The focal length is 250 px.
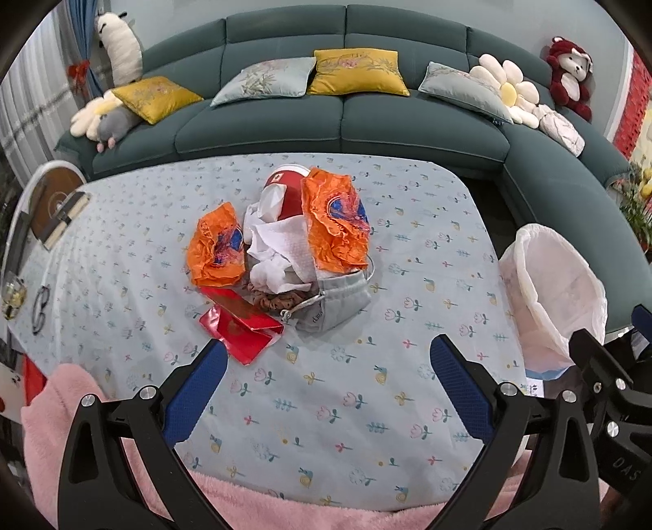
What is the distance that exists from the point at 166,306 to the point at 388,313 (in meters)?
0.29

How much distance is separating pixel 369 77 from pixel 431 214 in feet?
2.68

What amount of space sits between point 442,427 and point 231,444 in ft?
0.72

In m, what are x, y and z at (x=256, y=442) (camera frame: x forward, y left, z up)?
(0.200, 0.071, -0.178)

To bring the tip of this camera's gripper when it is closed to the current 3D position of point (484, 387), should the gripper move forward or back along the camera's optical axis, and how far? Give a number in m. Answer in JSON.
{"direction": "back", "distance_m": 0.063}

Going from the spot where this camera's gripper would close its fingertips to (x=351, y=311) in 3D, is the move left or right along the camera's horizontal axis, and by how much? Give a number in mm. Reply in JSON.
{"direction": "right", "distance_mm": 27}

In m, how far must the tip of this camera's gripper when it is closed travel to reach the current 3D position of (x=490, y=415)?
0.09

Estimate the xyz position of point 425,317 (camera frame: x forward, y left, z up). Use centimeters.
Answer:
(28.1, -11.8, -6.3)

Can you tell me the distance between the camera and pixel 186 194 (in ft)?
1.43

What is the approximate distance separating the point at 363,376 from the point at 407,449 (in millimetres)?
95

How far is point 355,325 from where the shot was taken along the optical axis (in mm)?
279

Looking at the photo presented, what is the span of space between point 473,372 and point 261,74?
119.0 centimetres

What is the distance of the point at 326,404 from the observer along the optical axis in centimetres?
22.7

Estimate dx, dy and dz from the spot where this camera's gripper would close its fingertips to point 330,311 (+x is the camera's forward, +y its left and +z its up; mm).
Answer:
(121, -4, -12)

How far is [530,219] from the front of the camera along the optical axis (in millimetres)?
628

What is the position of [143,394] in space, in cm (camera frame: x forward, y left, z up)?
(6.1, 6.4, -4.5)

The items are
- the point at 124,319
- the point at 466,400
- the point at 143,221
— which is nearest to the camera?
the point at 466,400

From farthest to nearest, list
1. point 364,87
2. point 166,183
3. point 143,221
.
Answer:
point 364,87, point 166,183, point 143,221

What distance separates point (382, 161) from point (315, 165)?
5.52 inches

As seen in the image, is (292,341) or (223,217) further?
(223,217)

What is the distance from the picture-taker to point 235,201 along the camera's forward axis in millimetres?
416

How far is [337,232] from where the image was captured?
26.0 cm

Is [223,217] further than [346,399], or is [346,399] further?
[223,217]

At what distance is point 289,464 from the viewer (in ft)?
0.61

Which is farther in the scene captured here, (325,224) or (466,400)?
(325,224)

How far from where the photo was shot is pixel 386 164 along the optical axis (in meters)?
0.48

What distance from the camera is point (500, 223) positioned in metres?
0.99
